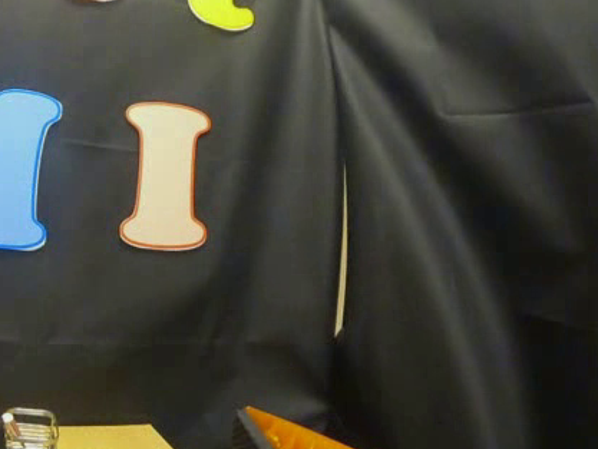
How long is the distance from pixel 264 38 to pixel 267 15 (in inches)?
3.12

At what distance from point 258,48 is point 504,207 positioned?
61.0cm

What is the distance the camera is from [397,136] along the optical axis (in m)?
0.961

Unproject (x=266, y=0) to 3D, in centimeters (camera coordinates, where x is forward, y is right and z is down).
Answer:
(95.9, -3.0, -58.2)

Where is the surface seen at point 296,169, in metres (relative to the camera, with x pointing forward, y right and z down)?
(0.937, -0.003, -0.124)

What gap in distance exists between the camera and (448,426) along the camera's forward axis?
2.590 feet

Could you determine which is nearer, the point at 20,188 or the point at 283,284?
the point at 20,188

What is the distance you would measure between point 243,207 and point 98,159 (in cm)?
29.4

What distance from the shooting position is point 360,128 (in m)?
0.978

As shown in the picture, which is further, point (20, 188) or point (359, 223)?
point (359, 223)

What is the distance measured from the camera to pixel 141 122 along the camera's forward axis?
726mm

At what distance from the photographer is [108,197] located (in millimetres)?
684

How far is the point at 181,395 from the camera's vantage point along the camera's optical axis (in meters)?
0.777

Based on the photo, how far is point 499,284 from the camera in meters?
0.812

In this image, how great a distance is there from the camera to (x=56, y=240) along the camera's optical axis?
0.627 meters

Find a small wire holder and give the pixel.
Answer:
[32,441]

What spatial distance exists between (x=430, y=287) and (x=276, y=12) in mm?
744

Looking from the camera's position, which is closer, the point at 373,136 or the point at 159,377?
the point at 159,377
